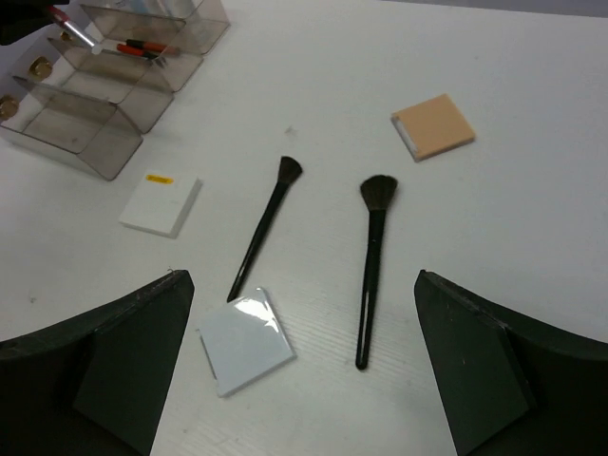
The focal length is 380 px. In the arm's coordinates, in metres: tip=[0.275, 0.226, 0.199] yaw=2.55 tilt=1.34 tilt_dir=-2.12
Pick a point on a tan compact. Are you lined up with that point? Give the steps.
Tan compact: pixel (432, 126)
Spot straight below the gripper: (351, 356)
Offset right in the picture: about 0.103 m
Offset up in the picture: about 0.233 m
Picture right, in the arm's axes = (cos(yaw), sin(yaw)) = (cos(2.55), sin(2.55)) = (-0.830, 0.558)
Picture up, in the arm's axes = (-sin(yaw), cos(yaw)) = (-0.558, -0.830)
Move = offset right * picture right + offset up * picture up = 0.103 * (-0.830, 0.558) + 0.233 * (-0.558, -0.830) = (-0.216, -0.136) m
Target = tip + move = (0.275, 0.226) + (-0.216, -0.136) = (0.059, 0.090) m
Length of the move = sqrt((-0.216)^2 + (-0.136)^2) = 0.255 m
Lined up (within 0.02 m)? 0.255 >= 0.02, so no
